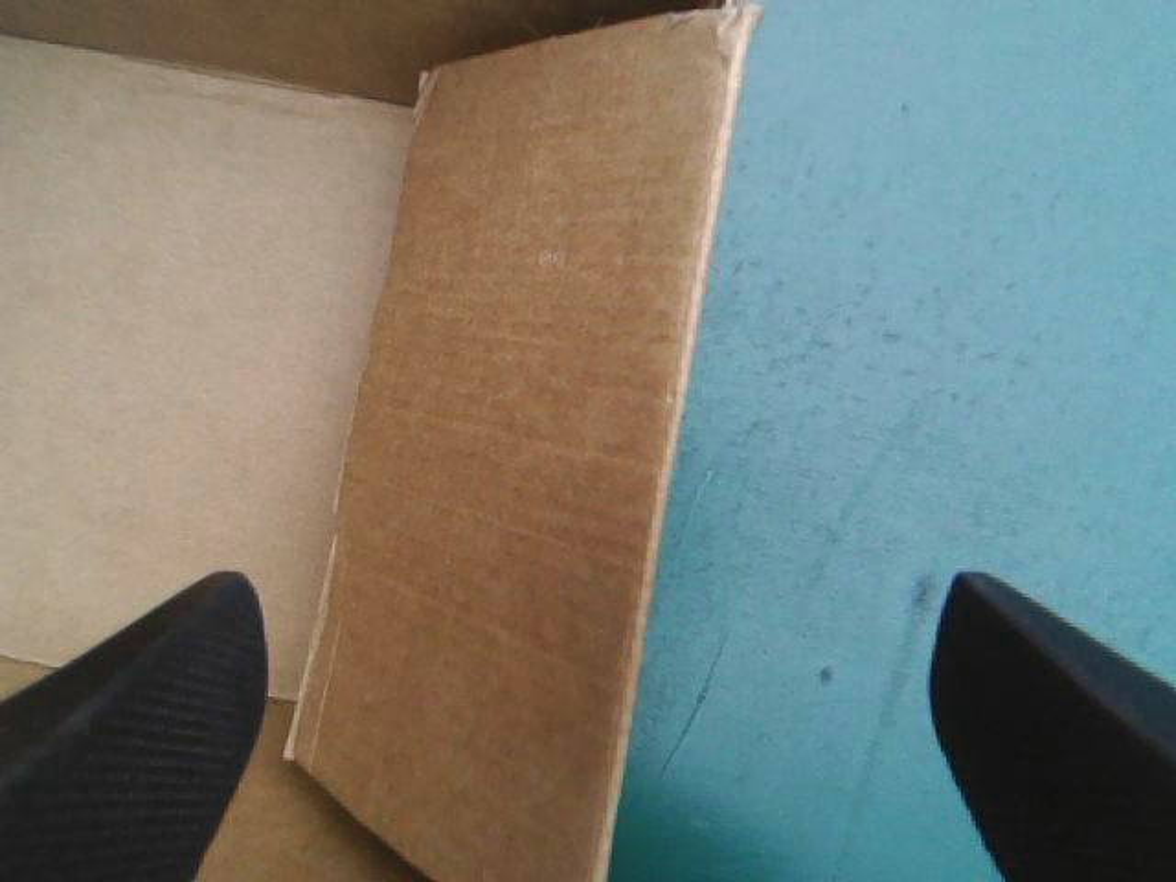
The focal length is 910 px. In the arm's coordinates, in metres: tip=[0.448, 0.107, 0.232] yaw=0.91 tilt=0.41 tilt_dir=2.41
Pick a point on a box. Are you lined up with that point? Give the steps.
Box: pixel (206, 201)
Where the gripper would land: (588, 600)
Offset right in the image ≈ -0.109 m
Offset up in the image ≈ 0.095 m
Image right, in the arm's axes = (cos(yaw), sin(yaw)) = (cos(0.91), sin(0.91)) = (0.614, 0.790)
Image up, in the arm's axes = (-sin(yaw), cos(yaw)) = (-0.790, 0.614)
Move = offset right × image right + offset up × image up = -0.109 × (0.614, 0.790) + 0.095 × (-0.790, 0.614) = (-0.142, -0.028) m
Target = tip + move = (0.448, 0.107) + (-0.142, -0.028) = (0.306, 0.079) m
Length of the move = √((-0.142)² + (-0.028)²) = 0.145 m
Lined up (within 0.02 m)? 0.145 ≥ 0.02, so no
